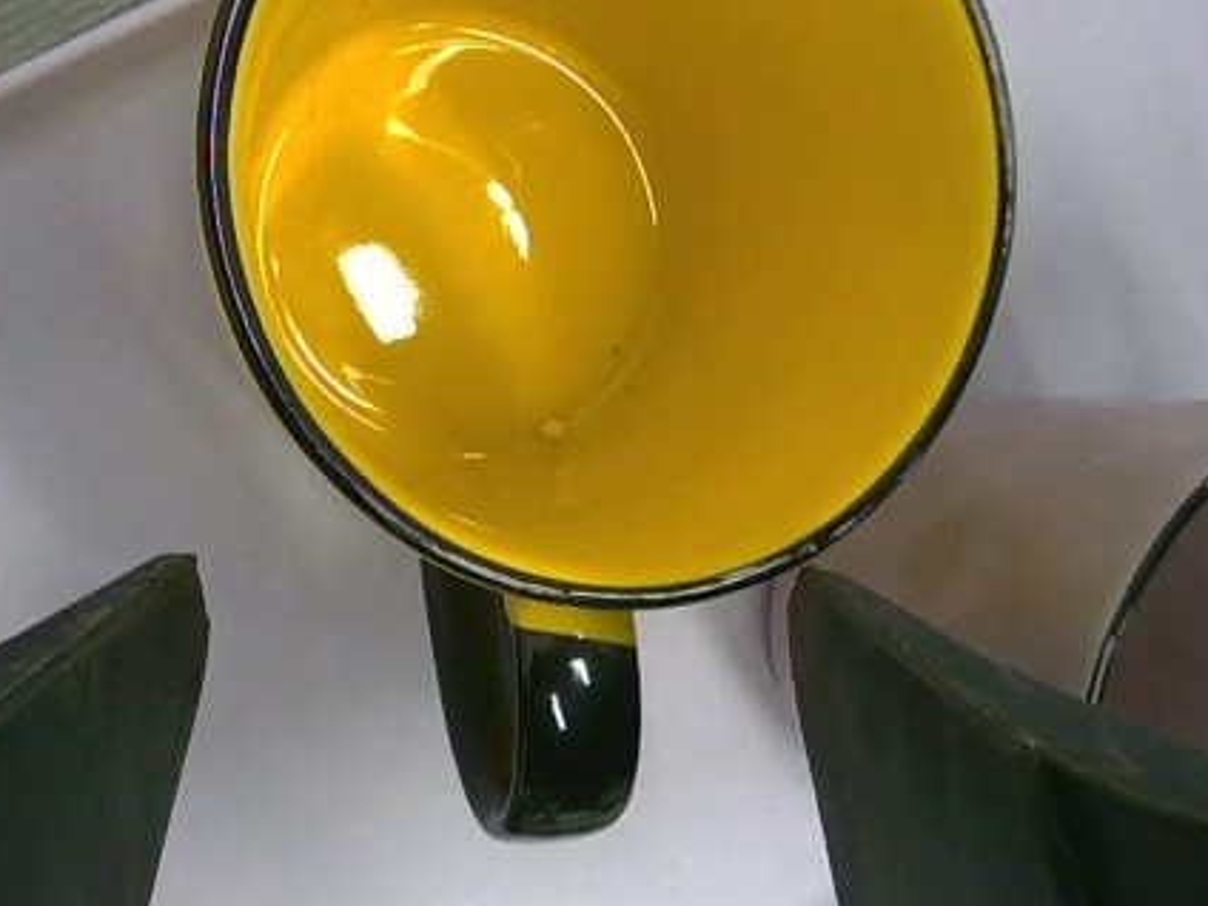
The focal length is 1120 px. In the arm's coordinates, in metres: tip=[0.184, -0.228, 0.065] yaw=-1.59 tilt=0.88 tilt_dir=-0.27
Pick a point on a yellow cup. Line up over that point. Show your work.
Yellow cup: pixel (611, 169)
Going straight down, the gripper lands at: (494, 584)
Offset right in the picture ~ 0.028 m
Offset up in the picture ~ 0.063 m
Picture right, in the arm's axes = (cos(yaw), sin(yaw)) = (cos(-1.59), sin(-1.59)) = (-0.019, -1.000)
Picture up, in the arm's axes = (-sin(yaw), cos(yaw)) = (1.000, -0.019)
Move = offset right * picture right + offset up * picture up = 0.028 * (-0.019, -1.000) + 0.063 * (1.000, -0.019) = (0.062, -0.029) m
Target = tip + move = (0.184, -0.228) + (0.062, -0.029) = (0.246, -0.257) m
Distance to move = sqrt(0.062**2 + (-0.029)**2) = 0.068 m
Lined up before the move (within 0.02 m)? 0.068 >= 0.02, so no
